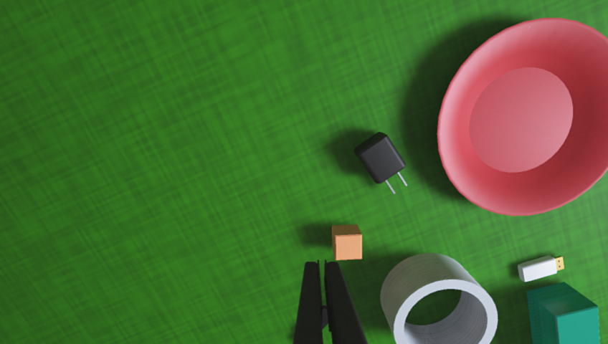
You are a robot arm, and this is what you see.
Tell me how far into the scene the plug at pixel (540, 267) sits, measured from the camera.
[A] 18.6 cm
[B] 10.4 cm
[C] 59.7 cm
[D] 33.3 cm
[D]
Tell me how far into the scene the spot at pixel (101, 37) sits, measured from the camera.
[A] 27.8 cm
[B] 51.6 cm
[A]
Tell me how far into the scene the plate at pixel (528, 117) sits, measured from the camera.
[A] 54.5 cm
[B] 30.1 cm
[B]
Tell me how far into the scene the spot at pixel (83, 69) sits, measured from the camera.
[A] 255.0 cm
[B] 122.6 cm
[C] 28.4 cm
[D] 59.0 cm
[C]
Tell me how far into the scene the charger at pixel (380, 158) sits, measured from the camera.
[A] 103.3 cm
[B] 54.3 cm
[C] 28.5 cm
[C]
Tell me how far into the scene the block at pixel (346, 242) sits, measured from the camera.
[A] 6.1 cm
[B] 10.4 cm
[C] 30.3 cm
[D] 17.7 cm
[C]
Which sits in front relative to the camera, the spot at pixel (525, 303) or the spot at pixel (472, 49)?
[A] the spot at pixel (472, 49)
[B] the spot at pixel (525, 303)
[A]
